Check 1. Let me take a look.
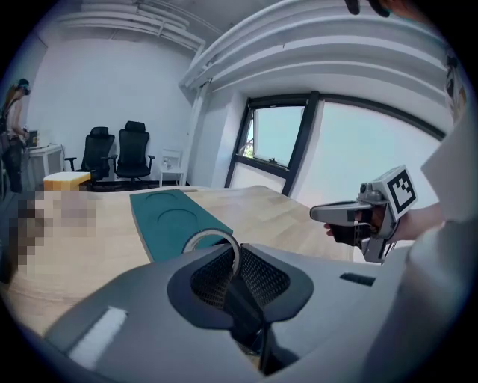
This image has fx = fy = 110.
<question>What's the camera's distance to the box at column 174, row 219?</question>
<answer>21.2 centimetres</answer>
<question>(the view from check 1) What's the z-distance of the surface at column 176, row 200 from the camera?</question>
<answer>27.9 centimetres</answer>
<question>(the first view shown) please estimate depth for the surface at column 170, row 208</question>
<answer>24.3 centimetres</answer>
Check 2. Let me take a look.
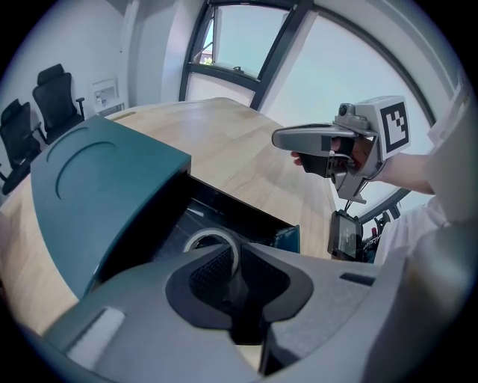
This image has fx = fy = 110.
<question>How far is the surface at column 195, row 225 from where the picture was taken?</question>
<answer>14.3 centimetres</answer>
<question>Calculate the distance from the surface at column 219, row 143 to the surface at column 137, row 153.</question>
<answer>20.7 centimetres</answer>
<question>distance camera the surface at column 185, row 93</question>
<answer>105.3 centimetres</answer>
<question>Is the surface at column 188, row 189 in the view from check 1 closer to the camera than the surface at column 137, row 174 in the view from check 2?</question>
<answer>Nope</answer>
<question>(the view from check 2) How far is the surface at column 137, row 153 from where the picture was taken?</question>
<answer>9.1 centimetres</answer>
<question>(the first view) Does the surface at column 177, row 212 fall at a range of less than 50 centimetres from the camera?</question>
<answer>Yep</answer>
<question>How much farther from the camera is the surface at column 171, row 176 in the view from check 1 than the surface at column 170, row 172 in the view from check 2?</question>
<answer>214.0 centimetres</answer>
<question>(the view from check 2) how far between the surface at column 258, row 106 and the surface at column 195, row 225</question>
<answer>104.3 centimetres</answer>
